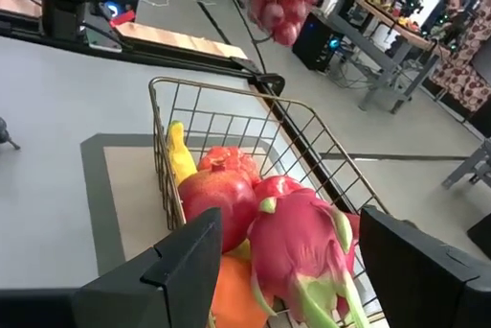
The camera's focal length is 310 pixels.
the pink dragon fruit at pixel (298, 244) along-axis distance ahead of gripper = 10 cm
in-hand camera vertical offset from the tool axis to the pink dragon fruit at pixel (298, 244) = down: 7 cm
